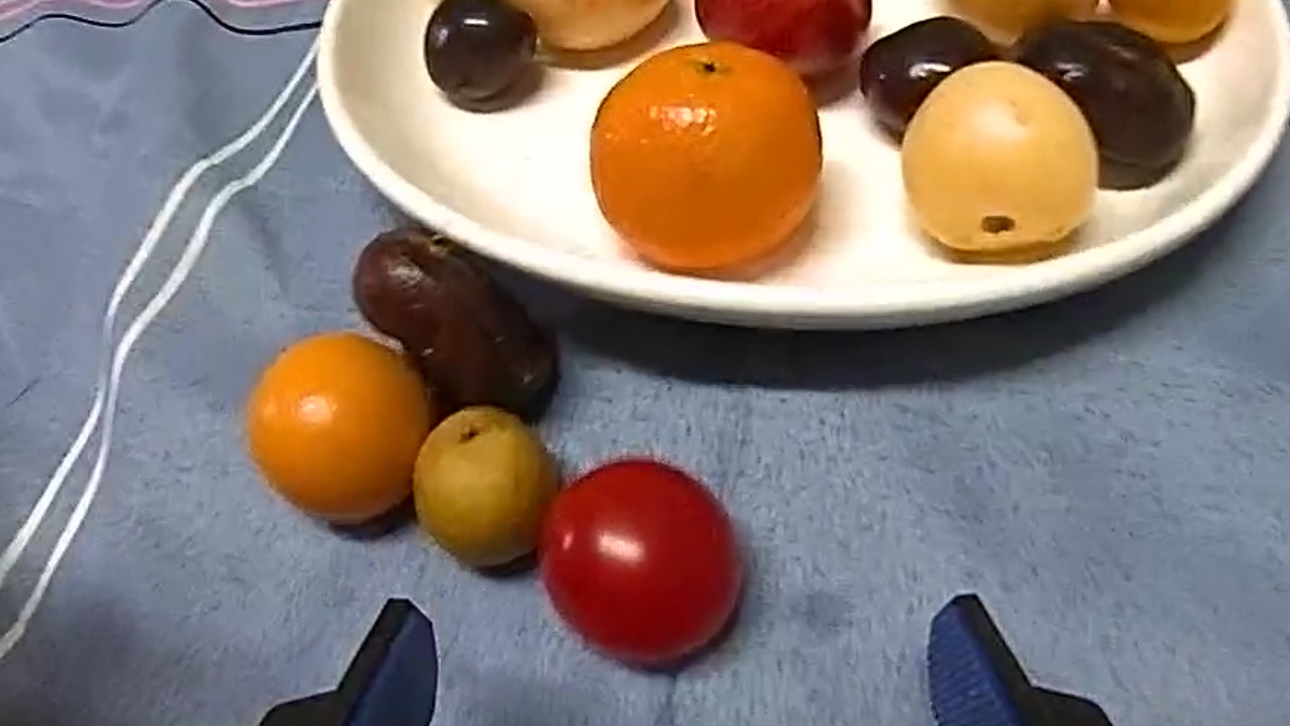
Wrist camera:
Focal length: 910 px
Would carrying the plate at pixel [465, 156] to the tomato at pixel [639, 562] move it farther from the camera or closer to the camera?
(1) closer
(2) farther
1
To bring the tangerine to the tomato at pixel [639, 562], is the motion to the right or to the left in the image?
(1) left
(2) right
2
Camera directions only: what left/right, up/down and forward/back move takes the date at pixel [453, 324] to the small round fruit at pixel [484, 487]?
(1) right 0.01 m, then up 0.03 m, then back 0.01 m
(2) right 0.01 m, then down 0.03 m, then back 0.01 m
2
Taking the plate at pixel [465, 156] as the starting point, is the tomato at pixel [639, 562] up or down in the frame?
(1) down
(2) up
1
